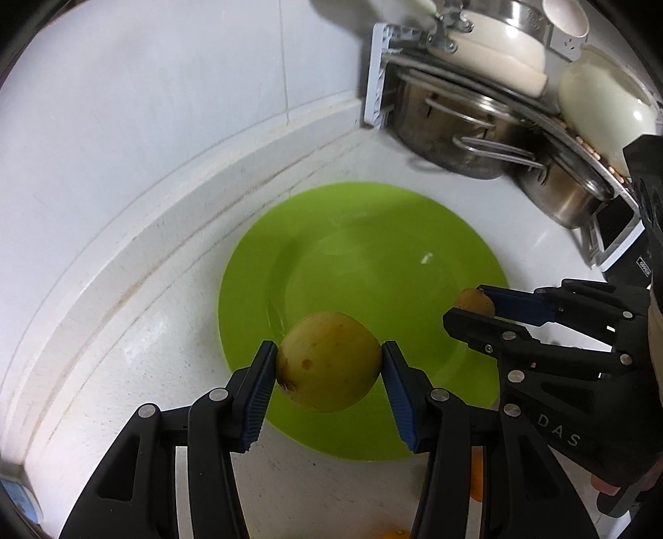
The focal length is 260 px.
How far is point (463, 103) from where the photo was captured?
19.1cm

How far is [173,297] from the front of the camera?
0.19 meters

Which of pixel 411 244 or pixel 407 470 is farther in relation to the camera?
pixel 411 244

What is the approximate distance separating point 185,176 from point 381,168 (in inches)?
8.40

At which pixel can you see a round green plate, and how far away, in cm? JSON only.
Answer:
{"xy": [373, 257], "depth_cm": 20.2}

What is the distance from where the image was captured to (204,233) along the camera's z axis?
0.22m

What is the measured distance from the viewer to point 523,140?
22.5 cm

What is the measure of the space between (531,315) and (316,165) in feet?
0.86

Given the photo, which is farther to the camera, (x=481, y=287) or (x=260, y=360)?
(x=481, y=287)

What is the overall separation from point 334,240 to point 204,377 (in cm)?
14.8

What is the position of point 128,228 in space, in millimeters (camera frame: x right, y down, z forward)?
(-170, -44, 163)

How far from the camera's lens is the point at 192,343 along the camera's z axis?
0.17 meters

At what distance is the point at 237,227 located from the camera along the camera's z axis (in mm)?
226

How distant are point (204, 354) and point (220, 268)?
0.247 ft

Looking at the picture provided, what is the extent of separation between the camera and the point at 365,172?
0.888ft

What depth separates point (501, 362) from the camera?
3.39 inches

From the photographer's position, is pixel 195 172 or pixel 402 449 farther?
pixel 195 172

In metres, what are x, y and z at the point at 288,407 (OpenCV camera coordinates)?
(-0.023, 0.073, 0.132)

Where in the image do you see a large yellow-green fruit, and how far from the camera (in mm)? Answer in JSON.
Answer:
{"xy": [327, 361], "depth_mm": 97}
